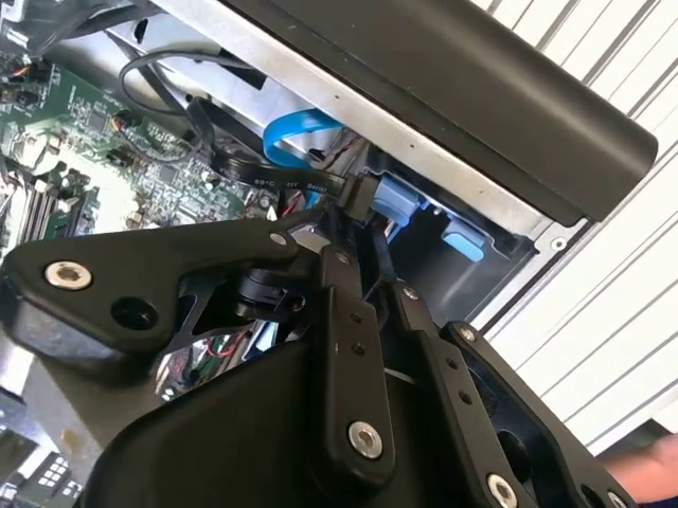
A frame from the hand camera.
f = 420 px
measured depth of the surface at [291, 345] ... 8.9 cm.
estimated depth of the surface at [370, 383] ... 7.8 cm.
the surface at [370, 383] to the surface at [381, 97] straight line ... 8.9 cm.
depth to the surface at [572, 484] ... 7.7 cm.
depth excess of the surface at [436, 165] over the surface at [230, 448] ... 7.4 cm.
